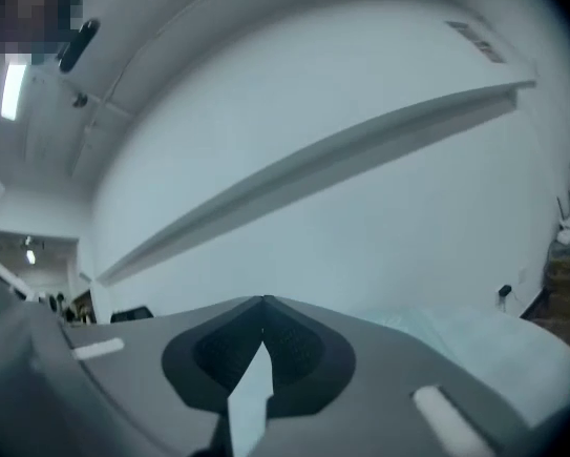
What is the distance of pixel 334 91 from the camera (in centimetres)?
62.0

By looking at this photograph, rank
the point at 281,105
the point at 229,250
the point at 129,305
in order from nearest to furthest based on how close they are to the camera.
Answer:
the point at 281,105 < the point at 229,250 < the point at 129,305

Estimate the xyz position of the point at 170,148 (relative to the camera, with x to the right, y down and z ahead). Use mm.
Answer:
(-841, -598, 921)

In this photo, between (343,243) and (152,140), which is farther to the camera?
(152,140)

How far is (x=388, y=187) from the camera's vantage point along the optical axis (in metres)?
0.701

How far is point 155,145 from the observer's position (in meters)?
0.990

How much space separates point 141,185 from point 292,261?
1387 mm

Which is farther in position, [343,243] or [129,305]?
[129,305]

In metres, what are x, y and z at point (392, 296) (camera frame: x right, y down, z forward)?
(0.514, 0.324, 0.665)

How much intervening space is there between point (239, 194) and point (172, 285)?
3.008ft

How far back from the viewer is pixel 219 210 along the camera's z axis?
94.8 cm

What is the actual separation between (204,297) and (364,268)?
989 millimetres

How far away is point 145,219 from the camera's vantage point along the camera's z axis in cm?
96.2

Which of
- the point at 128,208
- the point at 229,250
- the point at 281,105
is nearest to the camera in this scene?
the point at 281,105

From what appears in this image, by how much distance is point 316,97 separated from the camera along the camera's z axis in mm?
644

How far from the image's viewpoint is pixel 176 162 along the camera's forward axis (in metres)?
0.885

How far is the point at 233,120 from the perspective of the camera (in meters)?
0.769

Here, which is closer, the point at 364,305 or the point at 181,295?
the point at 364,305

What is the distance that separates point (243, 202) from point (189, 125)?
713 millimetres

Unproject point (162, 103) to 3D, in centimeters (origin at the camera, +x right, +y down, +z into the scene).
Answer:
(-119.5, -126.0, 104.0)

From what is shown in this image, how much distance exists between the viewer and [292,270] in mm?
805

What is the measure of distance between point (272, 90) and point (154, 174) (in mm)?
1046

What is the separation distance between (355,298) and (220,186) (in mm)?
875
